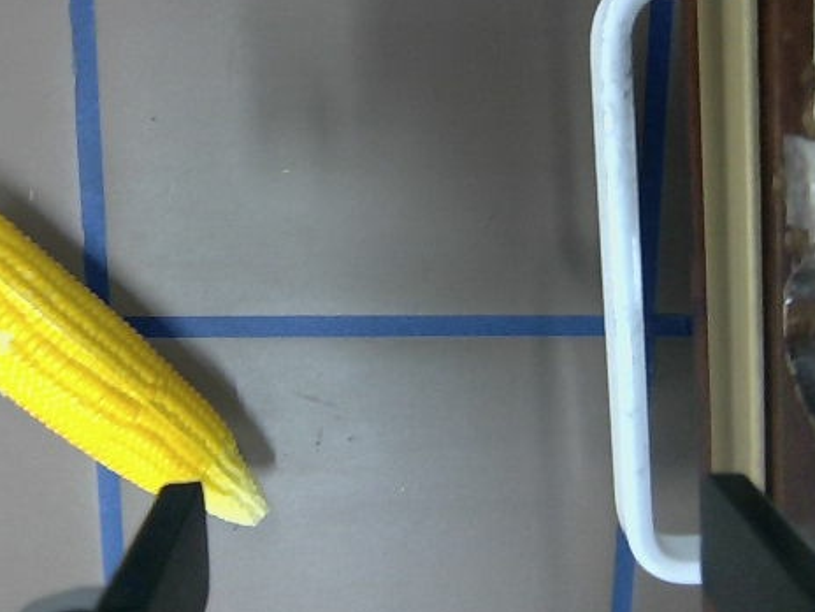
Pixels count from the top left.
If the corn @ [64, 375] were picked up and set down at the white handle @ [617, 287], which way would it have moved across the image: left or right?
Right.
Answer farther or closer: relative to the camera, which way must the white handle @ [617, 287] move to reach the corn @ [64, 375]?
Farther.
